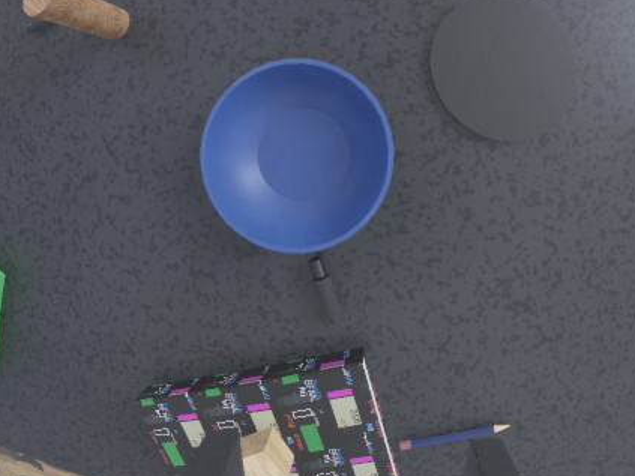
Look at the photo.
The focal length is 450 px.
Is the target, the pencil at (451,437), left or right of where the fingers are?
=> right
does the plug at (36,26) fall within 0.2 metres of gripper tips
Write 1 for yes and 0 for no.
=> 0
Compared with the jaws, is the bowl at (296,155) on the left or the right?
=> left
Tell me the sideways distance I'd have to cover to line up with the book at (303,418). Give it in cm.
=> 3.9 centimetres left
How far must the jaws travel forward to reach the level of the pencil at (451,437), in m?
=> 0.181 metres
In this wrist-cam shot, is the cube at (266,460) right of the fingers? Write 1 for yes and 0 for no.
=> 0
